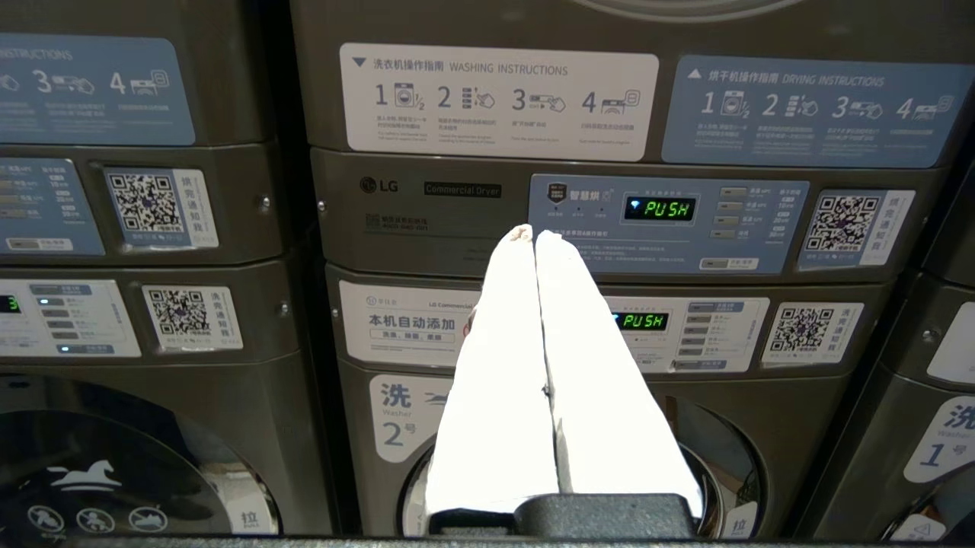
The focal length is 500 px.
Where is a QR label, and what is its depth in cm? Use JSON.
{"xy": [191, 309], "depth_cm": 57.3}
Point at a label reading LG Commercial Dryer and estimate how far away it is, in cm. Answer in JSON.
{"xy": [472, 101], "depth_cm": 45.9}
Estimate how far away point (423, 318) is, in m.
0.57
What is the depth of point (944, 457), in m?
0.65
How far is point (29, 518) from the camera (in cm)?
73.8
